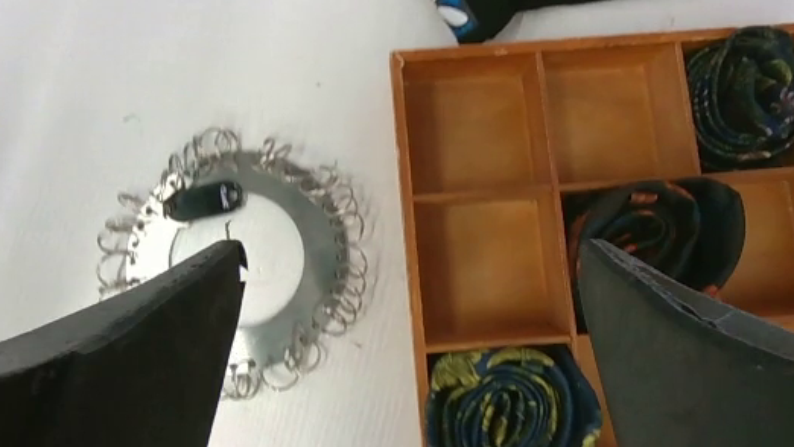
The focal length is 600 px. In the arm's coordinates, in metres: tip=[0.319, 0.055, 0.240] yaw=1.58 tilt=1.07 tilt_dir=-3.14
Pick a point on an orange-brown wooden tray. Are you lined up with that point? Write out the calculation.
Orange-brown wooden tray: at (514, 128)
Where the gripper would land if lowered vertically: (407, 273)
Gap right in the image: about 0.069 m
Gap up in the image: about 0.095 m
Image right, in the arm's axes = (cos(yaw), sin(yaw)) = (cos(1.58), sin(1.58)) = (-0.009, 1.000)
Image up, in the arm's axes = (-sin(yaw), cos(yaw)) = (-1.000, -0.009)
Move = gap right * image right + gap up * image up = 0.069 * (-0.009, 1.000) + 0.095 * (-1.000, -0.009) = (-0.096, 0.068) m
Target = tip + move = (0.319, 0.055) + (-0.096, 0.068) = (0.223, 0.123) m
Distance to move = sqrt((-0.096)^2 + 0.068^2) = 0.118 m
Lined up (within 0.02 m)? 0.118 >= 0.02, so no
